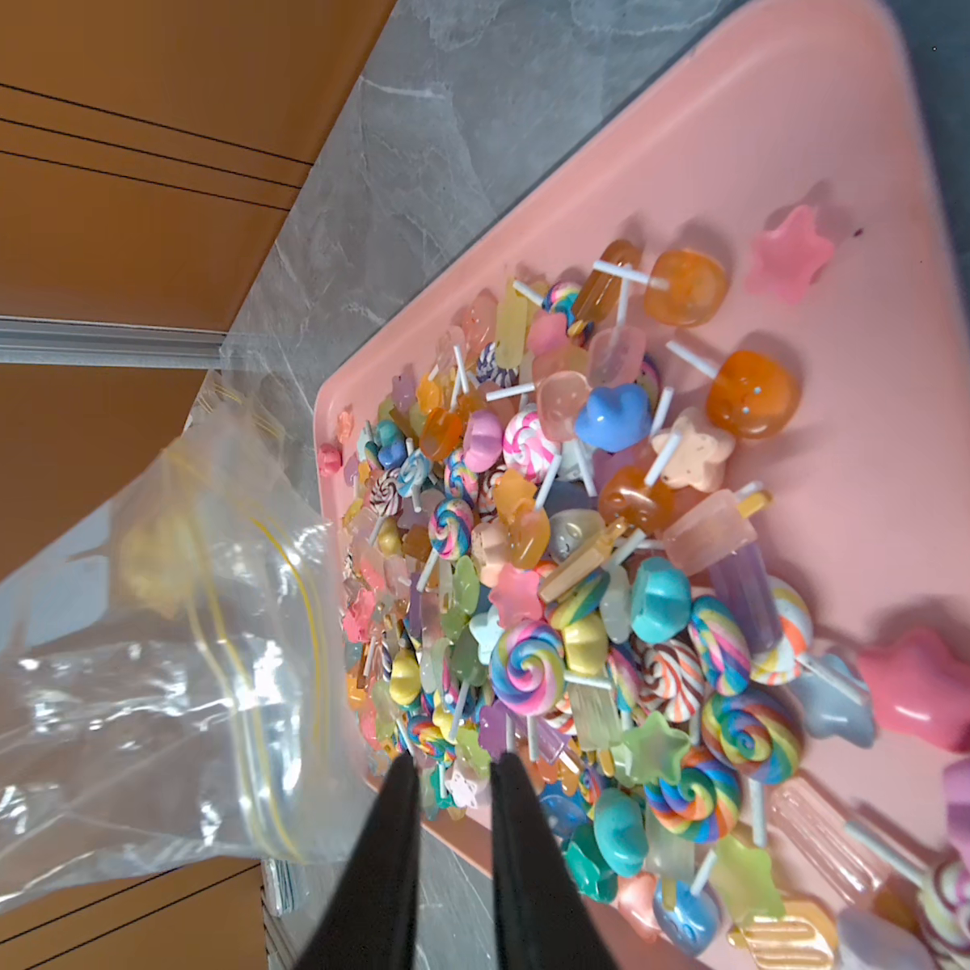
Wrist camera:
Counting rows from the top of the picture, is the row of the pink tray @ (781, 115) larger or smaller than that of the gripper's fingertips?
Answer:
Smaller.
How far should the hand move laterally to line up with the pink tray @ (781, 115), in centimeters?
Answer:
Right by 8.6 centimeters.
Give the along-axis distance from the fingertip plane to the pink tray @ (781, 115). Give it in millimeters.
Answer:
109 millimeters.
